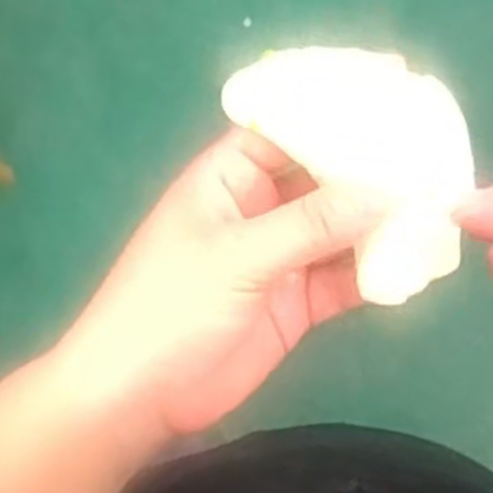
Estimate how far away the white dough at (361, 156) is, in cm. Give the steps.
Opposite edges: (277, 50), (447, 277)
True size ≈ 9.5 cm
Size in pixels = √((447 - 277)² + (277 - 50)²) = 284 px
Focal length ≈ 890 px
Distance from the camera = focal length × true size / size in pixels = 890 × 9.5 / 284 = 29.8 cm
